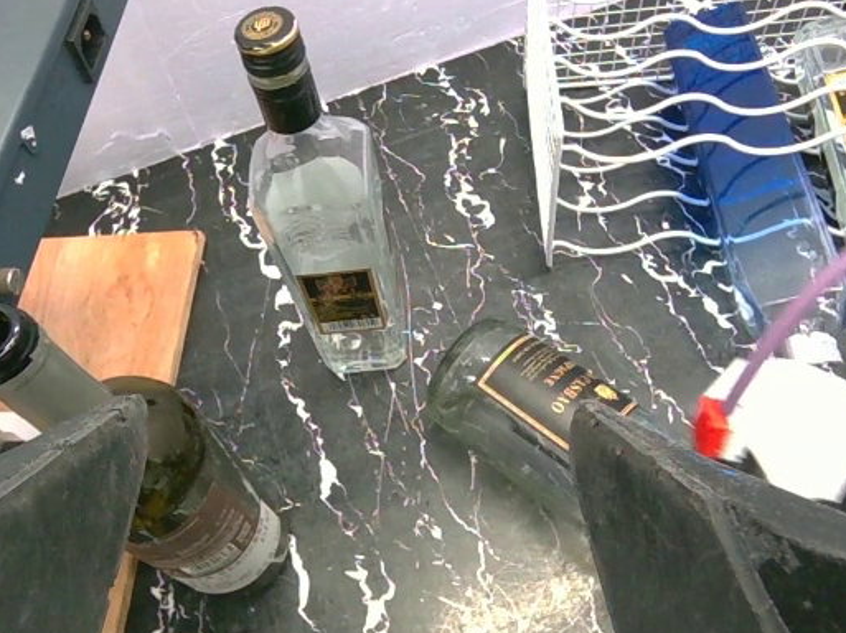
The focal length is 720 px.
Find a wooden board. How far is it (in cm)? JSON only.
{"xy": [109, 287], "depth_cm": 59.4}
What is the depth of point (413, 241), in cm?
58.3
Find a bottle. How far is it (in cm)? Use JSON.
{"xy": [314, 175], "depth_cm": 36.2}
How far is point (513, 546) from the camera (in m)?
0.452
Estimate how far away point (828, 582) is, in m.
0.069
